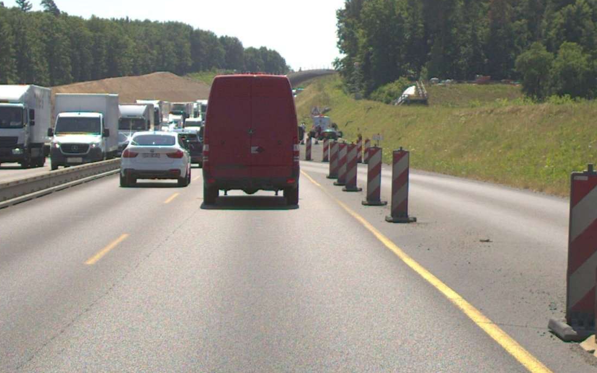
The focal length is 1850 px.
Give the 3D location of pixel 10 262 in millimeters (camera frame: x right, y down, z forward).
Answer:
(-3317, 870, 21297)

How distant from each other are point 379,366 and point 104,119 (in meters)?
61.7

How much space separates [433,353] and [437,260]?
9.09 m

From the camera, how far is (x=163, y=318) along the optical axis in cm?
1503

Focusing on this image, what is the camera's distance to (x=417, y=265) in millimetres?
21145

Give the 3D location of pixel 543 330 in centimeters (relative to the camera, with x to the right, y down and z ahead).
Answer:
(190, 110, 1439)

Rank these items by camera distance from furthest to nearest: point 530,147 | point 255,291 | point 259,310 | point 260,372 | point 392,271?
1. point 530,147
2. point 392,271
3. point 255,291
4. point 259,310
5. point 260,372

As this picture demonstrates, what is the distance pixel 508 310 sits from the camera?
15.9m

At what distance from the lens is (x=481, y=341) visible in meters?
13.5

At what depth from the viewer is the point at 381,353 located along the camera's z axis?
12.9 m

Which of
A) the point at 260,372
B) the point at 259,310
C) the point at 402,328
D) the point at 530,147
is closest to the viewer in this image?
the point at 260,372

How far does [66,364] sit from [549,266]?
32.5 feet

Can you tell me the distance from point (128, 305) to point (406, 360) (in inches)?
171

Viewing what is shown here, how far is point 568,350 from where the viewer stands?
514 inches

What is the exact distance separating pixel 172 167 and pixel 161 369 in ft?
121

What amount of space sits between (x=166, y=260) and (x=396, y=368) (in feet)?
32.2

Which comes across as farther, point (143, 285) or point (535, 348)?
point (143, 285)

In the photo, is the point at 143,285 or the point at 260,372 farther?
the point at 143,285

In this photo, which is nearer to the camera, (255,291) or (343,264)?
(255,291)

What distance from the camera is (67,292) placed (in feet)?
57.1

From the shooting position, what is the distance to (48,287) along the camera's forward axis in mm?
18066

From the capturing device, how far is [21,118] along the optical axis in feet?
244

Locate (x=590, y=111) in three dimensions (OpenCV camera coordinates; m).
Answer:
(12.44, -3.17, 78.98)
